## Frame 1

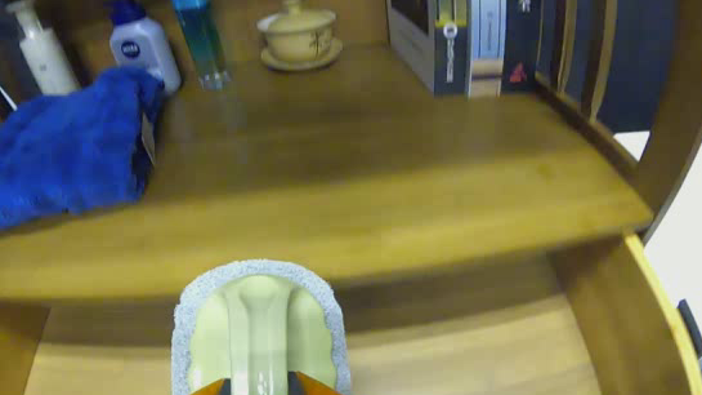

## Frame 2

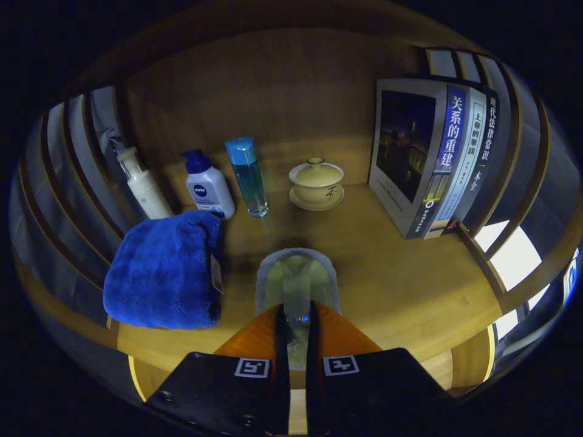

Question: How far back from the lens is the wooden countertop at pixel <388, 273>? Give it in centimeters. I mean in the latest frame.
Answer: 22.7 centimeters

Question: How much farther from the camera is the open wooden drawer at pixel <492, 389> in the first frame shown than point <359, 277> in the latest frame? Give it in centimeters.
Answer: 5.1 centimeters

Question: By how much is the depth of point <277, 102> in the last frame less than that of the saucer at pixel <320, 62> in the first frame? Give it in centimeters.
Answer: 17.1 centimeters

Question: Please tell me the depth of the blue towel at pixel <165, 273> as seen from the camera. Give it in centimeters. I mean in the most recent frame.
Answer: 18.6 centimeters

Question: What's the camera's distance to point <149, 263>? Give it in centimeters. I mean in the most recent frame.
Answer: 20.1 centimeters

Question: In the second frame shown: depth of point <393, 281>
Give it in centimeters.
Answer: 21.6 centimeters

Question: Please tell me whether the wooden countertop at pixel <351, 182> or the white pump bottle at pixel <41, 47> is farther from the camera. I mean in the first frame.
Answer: the white pump bottle

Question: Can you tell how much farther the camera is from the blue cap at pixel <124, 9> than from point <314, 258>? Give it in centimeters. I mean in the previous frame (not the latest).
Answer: 11.9 centimeters

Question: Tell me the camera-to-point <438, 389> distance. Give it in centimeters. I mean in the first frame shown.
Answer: 28.4 centimeters

